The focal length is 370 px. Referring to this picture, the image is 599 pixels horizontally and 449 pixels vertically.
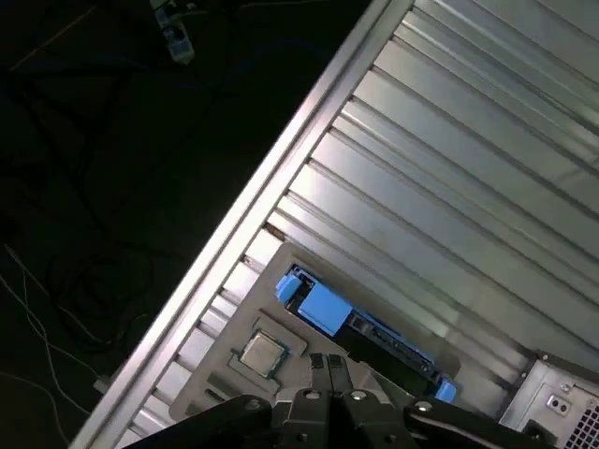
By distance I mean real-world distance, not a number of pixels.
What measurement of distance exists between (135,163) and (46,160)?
0.286m

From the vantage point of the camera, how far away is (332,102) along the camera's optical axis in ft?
1.256

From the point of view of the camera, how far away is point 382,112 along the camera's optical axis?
0.384 meters

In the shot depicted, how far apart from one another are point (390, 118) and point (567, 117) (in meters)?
0.191

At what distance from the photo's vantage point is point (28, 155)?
117.8cm

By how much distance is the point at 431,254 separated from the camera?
0.379 metres

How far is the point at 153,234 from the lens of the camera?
1.183m

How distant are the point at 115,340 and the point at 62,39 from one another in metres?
0.990

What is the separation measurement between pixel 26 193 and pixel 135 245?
1.274 feet

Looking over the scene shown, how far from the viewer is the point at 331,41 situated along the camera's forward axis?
4.063 ft

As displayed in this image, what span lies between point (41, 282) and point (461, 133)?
1.300 meters

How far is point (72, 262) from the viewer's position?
1176 mm

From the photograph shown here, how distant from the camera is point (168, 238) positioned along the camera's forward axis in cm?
118.3

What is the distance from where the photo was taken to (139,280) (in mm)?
1178

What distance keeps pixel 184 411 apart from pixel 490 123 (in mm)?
423

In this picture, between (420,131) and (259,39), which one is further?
(259,39)

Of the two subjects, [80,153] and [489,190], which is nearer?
[489,190]

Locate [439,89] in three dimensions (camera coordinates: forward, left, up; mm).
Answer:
(387, -147, 147)

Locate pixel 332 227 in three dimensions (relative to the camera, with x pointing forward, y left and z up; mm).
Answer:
(379, -34, 2)

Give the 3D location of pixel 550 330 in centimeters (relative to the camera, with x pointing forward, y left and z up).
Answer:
(37.8, -26.0, -10.5)
